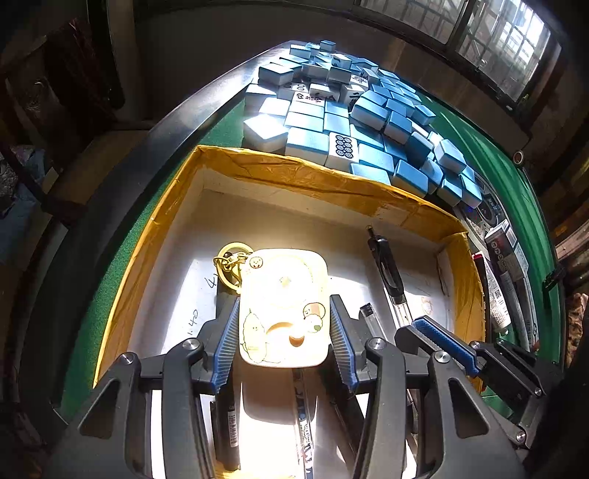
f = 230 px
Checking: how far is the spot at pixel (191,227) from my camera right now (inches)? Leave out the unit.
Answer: 6.1
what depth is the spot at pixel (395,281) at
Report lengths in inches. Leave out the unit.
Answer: 5.5
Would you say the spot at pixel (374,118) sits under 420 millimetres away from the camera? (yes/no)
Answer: yes
